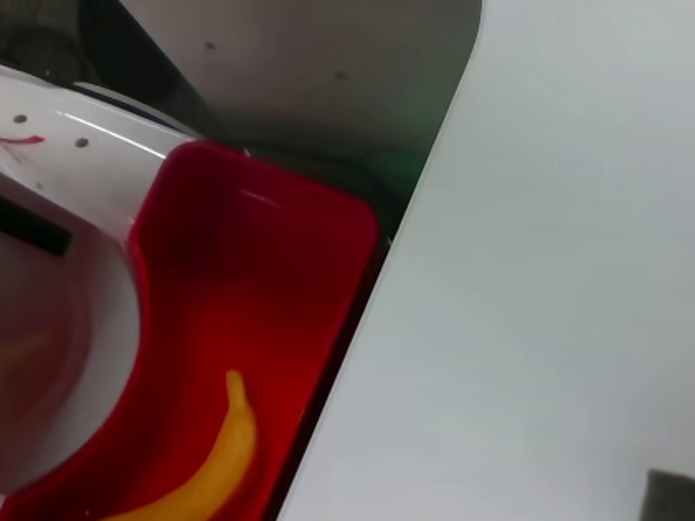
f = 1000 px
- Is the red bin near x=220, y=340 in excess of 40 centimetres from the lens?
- Yes.
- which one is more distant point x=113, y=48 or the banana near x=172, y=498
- Point x=113, y=48.
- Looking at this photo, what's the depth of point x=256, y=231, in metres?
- Around 0.830 metres.
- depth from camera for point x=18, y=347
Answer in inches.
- Around 26.2 inches.
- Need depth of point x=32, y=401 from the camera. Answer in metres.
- Around 0.690 metres.
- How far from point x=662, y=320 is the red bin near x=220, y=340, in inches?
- Around 23.4 inches.
